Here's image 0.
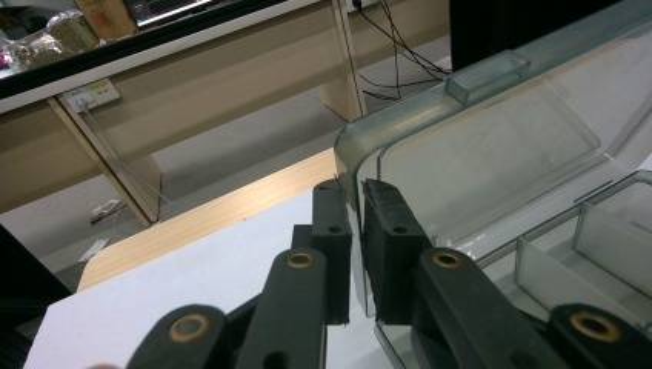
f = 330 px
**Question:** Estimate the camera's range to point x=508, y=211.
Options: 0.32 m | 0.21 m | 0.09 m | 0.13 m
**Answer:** 0.21 m

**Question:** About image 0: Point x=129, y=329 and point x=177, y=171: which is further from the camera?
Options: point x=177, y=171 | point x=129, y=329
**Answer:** point x=177, y=171

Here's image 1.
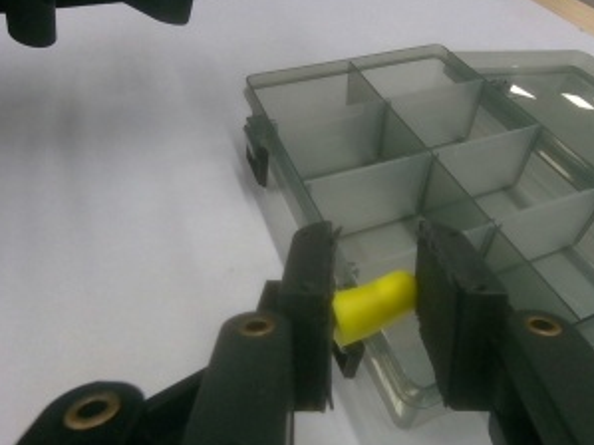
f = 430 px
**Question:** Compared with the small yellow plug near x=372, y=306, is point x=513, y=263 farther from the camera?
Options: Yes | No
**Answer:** Yes

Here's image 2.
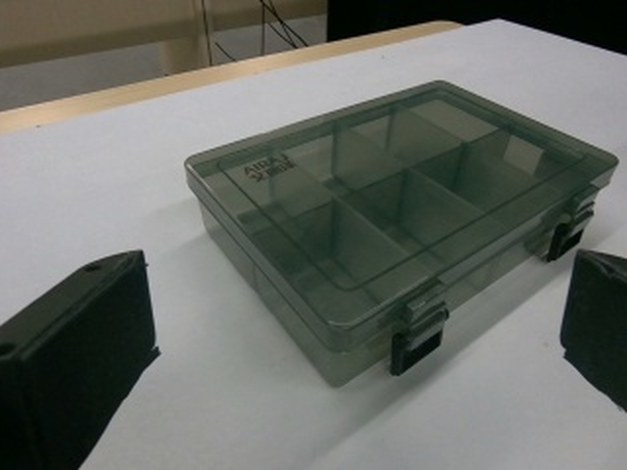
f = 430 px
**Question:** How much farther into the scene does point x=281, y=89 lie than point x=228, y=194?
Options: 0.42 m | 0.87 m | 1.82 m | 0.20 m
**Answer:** 0.20 m

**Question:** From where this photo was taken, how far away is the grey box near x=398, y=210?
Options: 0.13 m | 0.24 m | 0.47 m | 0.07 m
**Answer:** 0.24 m

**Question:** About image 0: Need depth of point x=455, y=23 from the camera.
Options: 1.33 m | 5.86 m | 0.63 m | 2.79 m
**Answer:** 1.33 m

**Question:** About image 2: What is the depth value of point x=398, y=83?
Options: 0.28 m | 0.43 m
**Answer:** 0.43 m

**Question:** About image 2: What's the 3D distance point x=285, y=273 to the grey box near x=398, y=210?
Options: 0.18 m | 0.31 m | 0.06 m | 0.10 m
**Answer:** 0.10 m

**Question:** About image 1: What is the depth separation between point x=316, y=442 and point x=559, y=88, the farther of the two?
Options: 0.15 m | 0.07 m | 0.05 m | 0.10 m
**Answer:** 0.15 m

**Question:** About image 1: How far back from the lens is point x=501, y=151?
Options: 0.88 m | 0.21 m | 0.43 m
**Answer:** 0.21 m

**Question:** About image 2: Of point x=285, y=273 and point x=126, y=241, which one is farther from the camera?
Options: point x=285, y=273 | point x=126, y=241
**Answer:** point x=126, y=241

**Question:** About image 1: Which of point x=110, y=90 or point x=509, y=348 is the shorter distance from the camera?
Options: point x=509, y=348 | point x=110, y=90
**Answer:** point x=509, y=348

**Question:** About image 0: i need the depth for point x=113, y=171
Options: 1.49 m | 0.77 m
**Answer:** 1.49 m

